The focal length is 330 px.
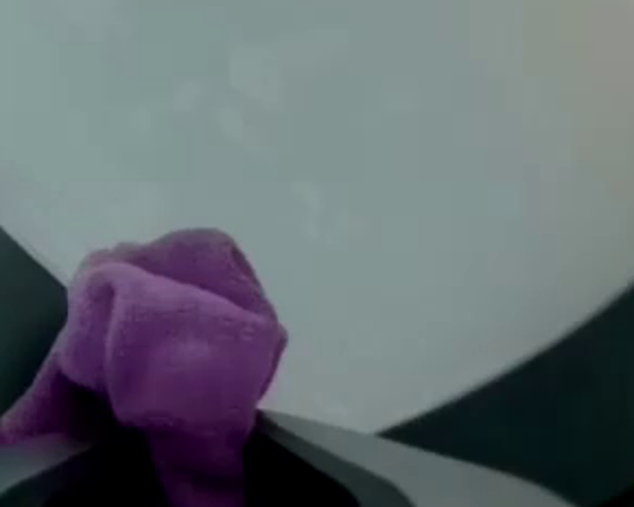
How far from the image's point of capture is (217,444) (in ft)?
0.267

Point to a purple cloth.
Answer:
(162, 348)

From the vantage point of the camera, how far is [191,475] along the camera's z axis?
0.262 ft

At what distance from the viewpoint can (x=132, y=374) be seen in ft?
0.240

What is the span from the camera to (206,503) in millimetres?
81
